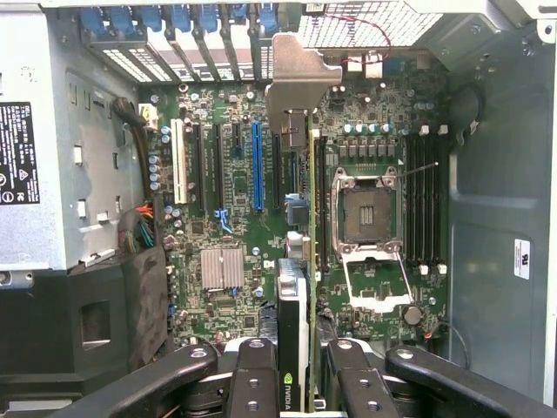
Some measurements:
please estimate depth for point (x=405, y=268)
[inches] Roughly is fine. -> 15 in
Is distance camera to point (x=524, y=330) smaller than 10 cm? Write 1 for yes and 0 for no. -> 0
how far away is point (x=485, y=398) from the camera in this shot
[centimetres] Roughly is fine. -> 8 cm
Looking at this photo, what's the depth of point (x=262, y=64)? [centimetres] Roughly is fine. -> 31 cm
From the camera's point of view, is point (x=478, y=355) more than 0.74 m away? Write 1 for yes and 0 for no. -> 0
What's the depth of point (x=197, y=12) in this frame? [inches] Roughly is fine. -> 9 in
